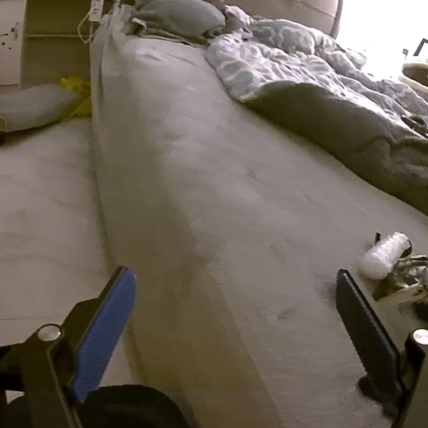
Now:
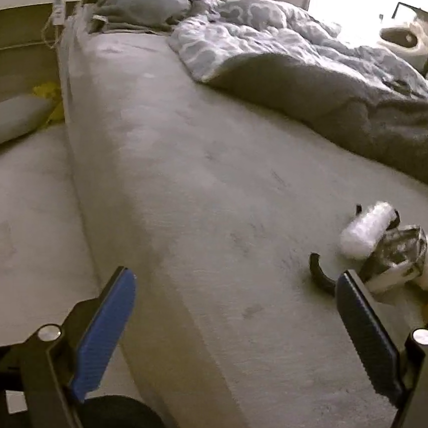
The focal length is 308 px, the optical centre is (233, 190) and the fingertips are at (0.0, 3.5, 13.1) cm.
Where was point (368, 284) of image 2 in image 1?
[384, 300]
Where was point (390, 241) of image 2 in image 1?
[403, 266]
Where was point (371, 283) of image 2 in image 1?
[386, 298]
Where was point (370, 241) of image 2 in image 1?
[388, 264]
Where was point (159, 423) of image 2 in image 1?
[175, 412]
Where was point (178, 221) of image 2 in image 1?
[222, 229]
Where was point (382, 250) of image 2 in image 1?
[395, 273]
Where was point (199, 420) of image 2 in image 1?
[225, 408]
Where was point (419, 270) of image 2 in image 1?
[427, 292]
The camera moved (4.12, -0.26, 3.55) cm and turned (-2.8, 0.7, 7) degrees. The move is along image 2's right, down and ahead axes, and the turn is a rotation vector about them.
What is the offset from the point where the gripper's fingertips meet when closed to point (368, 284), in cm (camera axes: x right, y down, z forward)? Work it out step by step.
In image 1: (384, 300)
Lens distortion: too large to triangulate
Depth ≈ 22.9 cm
Right of the camera ≈ 11.2 cm
Down from the camera ≈ 7.8 cm
Offset = (right, down, depth) − fingertips = (11.2, 7.8, 22.9) − (0.0, 3.5, 13.1) = (11.2, 4.3, 9.8) cm
Would closing now pinch that exact spot? no
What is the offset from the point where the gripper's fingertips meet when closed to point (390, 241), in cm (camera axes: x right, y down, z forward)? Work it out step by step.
In image 1: (403, 266)
Lens distortion: too large to triangulate
Depth ≈ 24.3 cm
Right of the camera ≈ 13.8 cm
Down from the camera ≈ 4.5 cm
Offset = (right, down, depth) − fingertips = (13.8, 4.5, 24.3) − (0.0, 3.5, 13.1) = (13.8, 1.0, 11.2) cm
Would closing now pinch that exact spot? no
